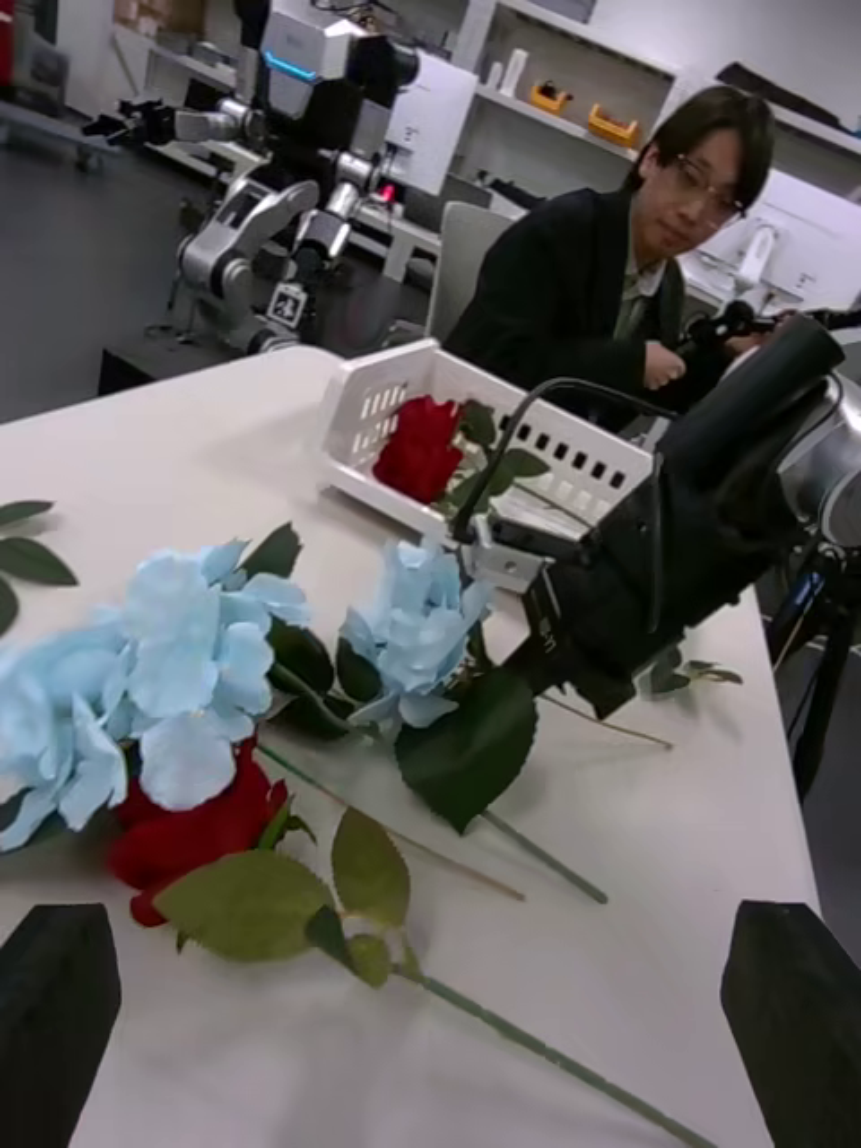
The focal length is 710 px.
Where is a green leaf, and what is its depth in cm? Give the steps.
Pixel: (465, 763)
Opposite edges: (418, 795), (526, 687)
Apparent size = sqrt((526 - 418)**2 + (795 - 687)**2) = 153 px
Actual size ~ 8.7 cm
Depth = focal length * actual size / apparent size = 710 * 8.7 / 153 = 40.4 cm
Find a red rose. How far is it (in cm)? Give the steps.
Pixel: (420, 456)
Opposite edges: (395, 433), (459, 462)
Apparent size = sqrt((459 - 395)**2 + (462 - 433)**2) = 70 px
Actual size ~ 6.9 cm
Depth = focal length * actual size / apparent size = 710 * 6.9 / 70 = 70.0 cm
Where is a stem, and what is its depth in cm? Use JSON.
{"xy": [431, 987], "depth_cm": 31.8}
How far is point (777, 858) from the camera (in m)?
0.497
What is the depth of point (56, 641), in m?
0.319
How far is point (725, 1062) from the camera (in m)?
0.356
